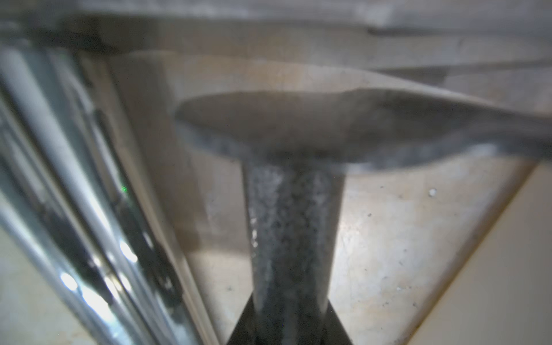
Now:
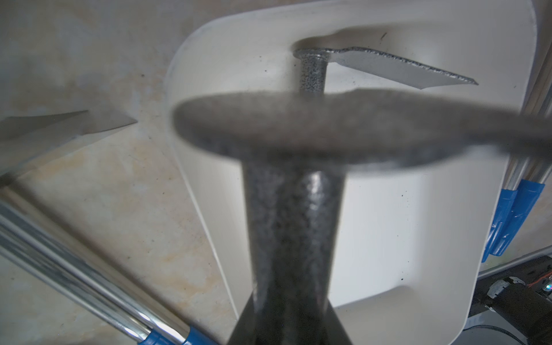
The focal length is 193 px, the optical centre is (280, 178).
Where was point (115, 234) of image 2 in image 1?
[237, 250]
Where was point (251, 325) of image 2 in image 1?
on the gripper
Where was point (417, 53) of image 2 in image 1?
out of view
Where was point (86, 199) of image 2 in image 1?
[237, 169]
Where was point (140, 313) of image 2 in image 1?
out of view
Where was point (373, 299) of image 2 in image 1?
out of view
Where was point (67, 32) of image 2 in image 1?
out of view
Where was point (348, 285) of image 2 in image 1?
out of view
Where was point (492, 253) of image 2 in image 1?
out of view
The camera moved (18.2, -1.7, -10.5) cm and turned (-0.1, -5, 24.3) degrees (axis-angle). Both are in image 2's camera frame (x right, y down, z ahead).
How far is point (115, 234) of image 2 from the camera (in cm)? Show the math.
Match in image 1: (237, 250)
Lens distortion: small
With the camera's turn undone = (237, 250) rotated by (0.1, 5, -24.3) degrees = (287, 257)
Shift in x = 287 − 115 = 172 px
Pixels from centre = 287 − 280 = 7 px
Depth = (focal length × move right − pixels from centre × move ahead) / shift = (193 × 18.2 − 7 × (-10.5)) / 172 = (3512.6 − (-73.5)) / 172 = 3586.1 / 172 = 20.8 cm
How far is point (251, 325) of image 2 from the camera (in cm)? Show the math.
Match in image 1: it moves with the camera, so can't triangulate
Depth ≈ 6.7 cm
